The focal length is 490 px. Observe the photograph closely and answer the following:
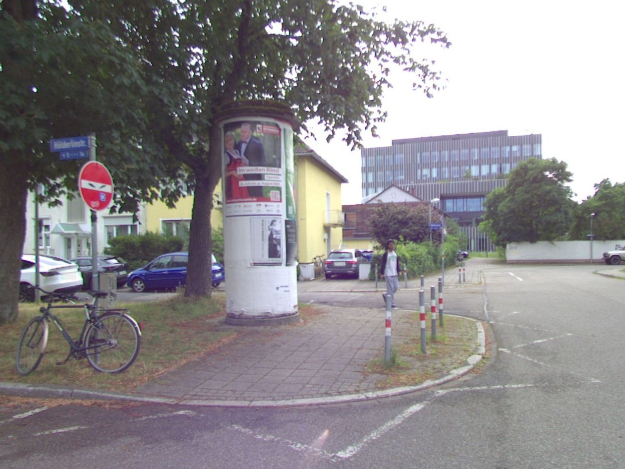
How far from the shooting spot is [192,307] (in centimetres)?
1109

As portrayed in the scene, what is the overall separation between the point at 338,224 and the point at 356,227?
22815 mm

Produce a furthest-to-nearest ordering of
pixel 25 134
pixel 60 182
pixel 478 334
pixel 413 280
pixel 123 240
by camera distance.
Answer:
1. pixel 123 240
2. pixel 413 280
3. pixel 60 182
4. pixel 478 334
5. pixel 25 134

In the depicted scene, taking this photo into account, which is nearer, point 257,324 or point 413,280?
point 257,324

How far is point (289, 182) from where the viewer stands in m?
9.37

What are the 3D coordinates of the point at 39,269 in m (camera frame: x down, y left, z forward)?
(1.10, 8.75, 16.30)

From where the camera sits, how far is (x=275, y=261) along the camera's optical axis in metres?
9.03

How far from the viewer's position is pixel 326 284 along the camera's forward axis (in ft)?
74.8

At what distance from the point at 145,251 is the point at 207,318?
56.7 feet

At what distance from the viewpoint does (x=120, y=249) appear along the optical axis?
25850mm

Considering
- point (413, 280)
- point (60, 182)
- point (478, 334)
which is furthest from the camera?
point (413, 280)

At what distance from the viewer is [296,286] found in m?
9.64

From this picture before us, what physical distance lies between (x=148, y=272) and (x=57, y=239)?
1414cm

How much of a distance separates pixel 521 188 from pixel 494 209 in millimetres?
4098

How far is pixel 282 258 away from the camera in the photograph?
9103 millimetres

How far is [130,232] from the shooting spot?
30908 mm

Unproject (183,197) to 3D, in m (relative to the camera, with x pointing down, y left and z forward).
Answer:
(-0.82, 2.93, 11.47)

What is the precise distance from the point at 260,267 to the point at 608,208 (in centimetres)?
4858

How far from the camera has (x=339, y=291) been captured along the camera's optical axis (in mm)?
19995

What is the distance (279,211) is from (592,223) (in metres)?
45.8

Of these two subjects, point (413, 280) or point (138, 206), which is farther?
point (413, 280)

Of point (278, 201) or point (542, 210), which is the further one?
point (542, 210)

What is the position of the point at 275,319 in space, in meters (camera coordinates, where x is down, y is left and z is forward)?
(1.51, 0.66, 9.01)
